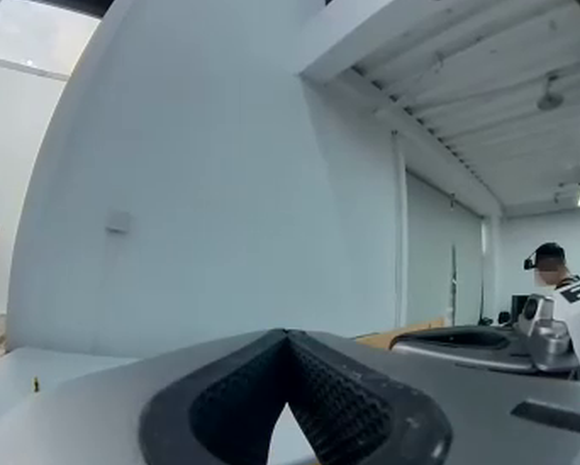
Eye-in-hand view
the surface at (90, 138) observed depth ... 2.7 feet
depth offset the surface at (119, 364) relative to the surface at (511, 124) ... -4.0 feet
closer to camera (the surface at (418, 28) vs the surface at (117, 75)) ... the surface at (117, 75)
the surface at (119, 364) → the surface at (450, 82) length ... 8.6 feet
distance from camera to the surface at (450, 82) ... 5.4 feet
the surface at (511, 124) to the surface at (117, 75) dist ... 10.3 feet
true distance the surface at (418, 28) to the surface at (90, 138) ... 6.4 feet
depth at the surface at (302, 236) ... 4.6 feet
